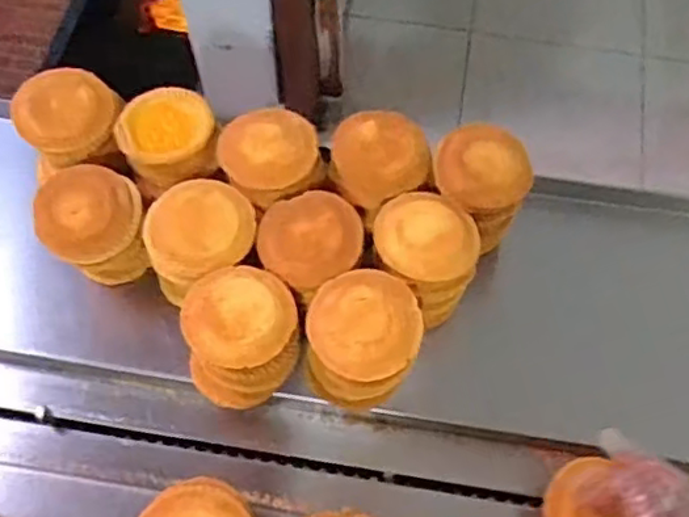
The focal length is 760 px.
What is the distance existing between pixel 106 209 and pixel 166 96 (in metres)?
0.11

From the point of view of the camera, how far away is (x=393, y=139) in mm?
546

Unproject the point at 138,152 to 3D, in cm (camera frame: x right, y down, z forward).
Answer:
(-15.2, -7.8, 55.9)

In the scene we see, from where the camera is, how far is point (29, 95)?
0.56m

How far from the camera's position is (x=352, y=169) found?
0.54 meters

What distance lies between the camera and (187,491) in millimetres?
445

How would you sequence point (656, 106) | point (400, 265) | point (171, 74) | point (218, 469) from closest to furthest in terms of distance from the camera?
1. point (400, 265)
2. point (218, 469)
3. point (656, 106)
4. point (171, 74)

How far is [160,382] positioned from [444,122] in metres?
1.27

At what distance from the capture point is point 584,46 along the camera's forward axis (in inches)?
64.94

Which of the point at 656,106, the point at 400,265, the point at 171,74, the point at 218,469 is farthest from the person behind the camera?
the point at 171,74

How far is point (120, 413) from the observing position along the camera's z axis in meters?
0.58

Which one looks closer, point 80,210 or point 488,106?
point 80,210

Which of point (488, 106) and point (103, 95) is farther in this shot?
point (488, 106)

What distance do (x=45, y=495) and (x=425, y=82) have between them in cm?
138.6

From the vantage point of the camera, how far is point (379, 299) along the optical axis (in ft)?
1.60

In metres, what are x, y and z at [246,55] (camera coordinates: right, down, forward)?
(-0.186, -0.382, 1.431)

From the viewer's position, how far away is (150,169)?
22.13 inches

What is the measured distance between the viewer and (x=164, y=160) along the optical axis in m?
0.56

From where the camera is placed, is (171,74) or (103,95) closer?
(103,95)

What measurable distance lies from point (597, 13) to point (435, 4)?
0.36 meters

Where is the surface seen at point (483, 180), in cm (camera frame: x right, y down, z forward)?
(9.7, -5.5, 53.0)

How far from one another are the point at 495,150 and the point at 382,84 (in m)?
1.23

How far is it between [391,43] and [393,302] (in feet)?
4.40
